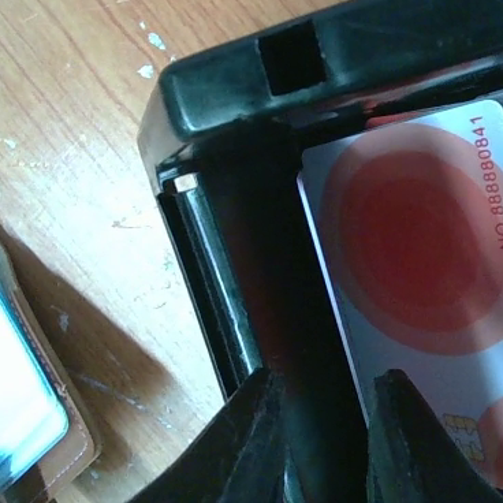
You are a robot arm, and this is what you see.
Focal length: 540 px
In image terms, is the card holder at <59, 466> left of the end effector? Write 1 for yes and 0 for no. 1
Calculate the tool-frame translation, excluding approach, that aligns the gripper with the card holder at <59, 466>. left by 82 millimetres, down by 69 millimetres
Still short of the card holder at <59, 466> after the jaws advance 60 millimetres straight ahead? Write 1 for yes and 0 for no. 0
